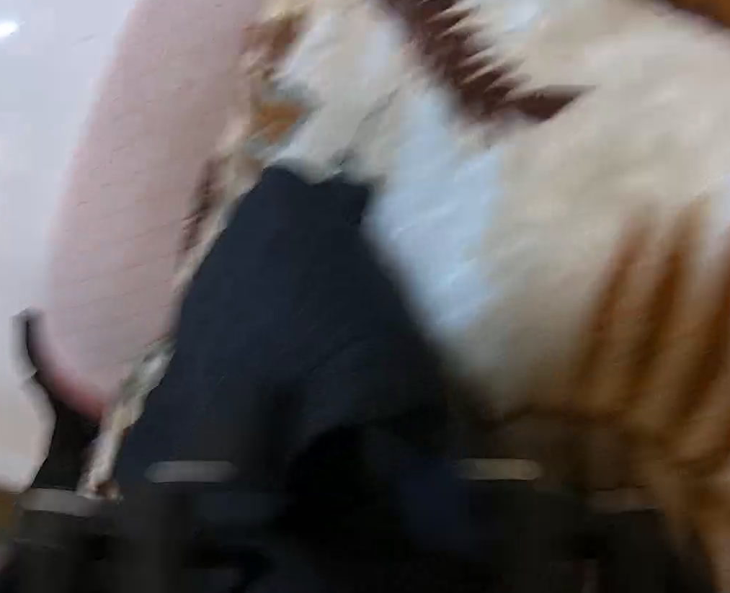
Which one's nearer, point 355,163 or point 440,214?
point 440,214
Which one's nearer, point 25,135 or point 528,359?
point 528,359
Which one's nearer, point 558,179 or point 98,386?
point 558,179
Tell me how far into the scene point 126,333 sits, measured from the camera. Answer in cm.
52.6
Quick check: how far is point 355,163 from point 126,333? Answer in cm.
46.4
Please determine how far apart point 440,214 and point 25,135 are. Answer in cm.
76.9
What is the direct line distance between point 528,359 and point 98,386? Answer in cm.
64.9
